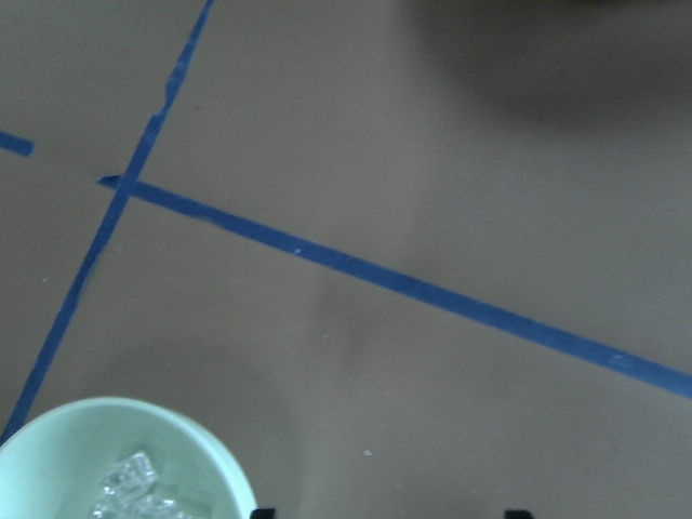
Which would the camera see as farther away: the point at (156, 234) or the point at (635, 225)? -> It would be the point at (156, 234).
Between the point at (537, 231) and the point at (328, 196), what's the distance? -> Just about 10.9 centimetres.
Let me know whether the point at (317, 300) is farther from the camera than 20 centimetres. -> yes
